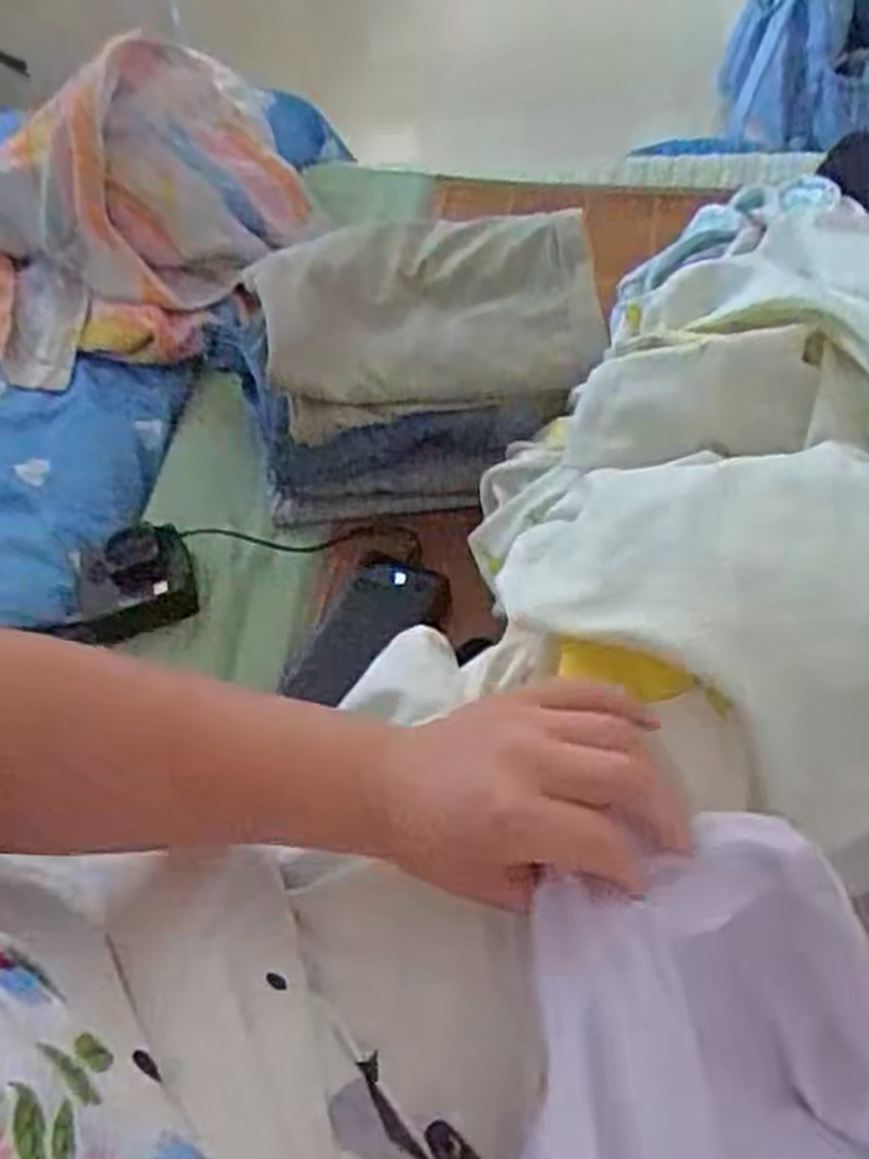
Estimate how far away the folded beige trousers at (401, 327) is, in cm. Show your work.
Edge pixels: (265, 353), (597, 286)
Actual span: about 25.4 cm
Span in pixels = sqrt((597 - 265)^2 + (353 - 286)^2) = 339 px
Focal length: about 1020 px
Depth = focal length * actual span / span in pixels = 1020 * 25.4 / 339 = 76.4 cm
